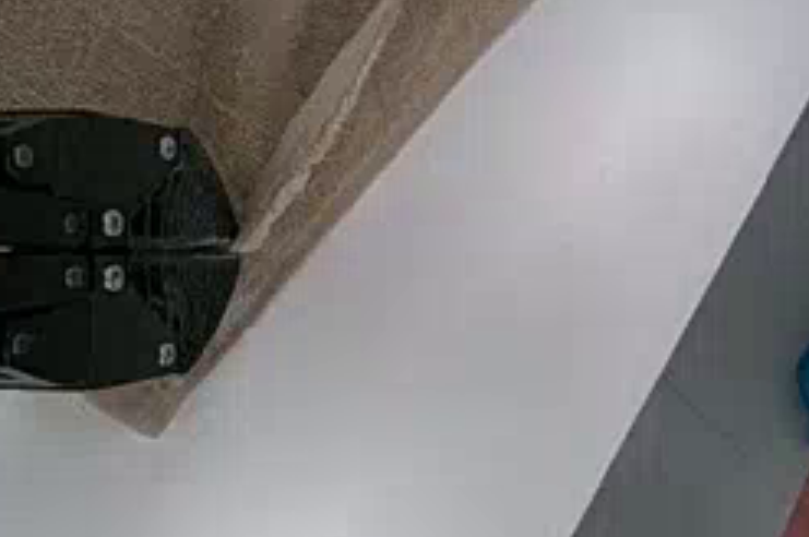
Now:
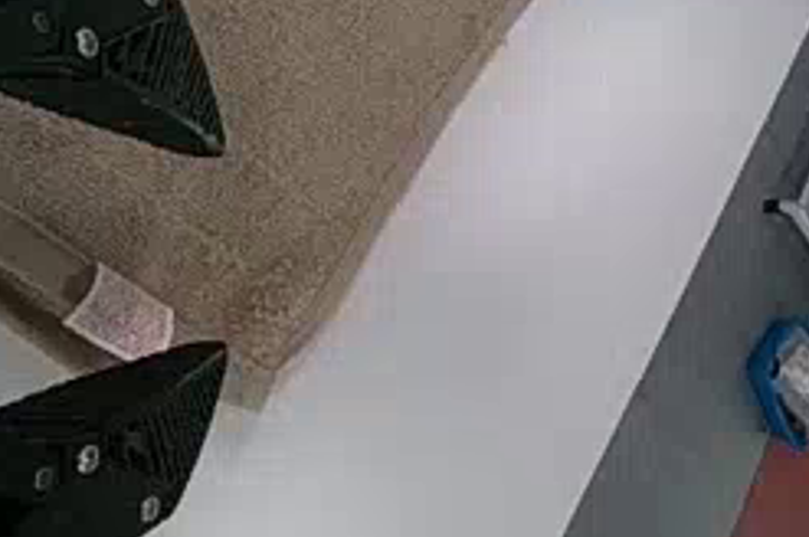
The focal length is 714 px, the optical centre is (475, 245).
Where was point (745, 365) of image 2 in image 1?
[792, 376]
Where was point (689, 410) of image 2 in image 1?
[734, 419]
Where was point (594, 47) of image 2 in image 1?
[633, 20]
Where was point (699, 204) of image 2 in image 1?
[738, 183]
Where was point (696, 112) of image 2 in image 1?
[737, 90]
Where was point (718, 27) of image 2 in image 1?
[763, 5]
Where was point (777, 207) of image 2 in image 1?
out of view
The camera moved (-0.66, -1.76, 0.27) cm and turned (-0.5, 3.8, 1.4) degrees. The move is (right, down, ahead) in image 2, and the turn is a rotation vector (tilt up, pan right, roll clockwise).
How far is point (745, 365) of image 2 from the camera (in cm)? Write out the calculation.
Same point in image 1: (792, 376)
Lens distortion: small
Corrected for the turn = (792, 376) rotated by (0.5, -3.8, -1.4) degrees = (739, 359)
Disparity in x = 739 - 745 = -6 px, too small to triangulate
Estimated depth: about 184.2 cm
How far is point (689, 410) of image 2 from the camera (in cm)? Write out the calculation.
Same point in image 1: (734, 419)
Lens distortion: small
Corrected for the turn = (734, 419) rotated by (0.5, -3.8, -1.4) degrees = (685, 403)
Disparity in y = 403 - 410 = -7 px, too small to triangulate
Estimated depth: about 170.7 cm
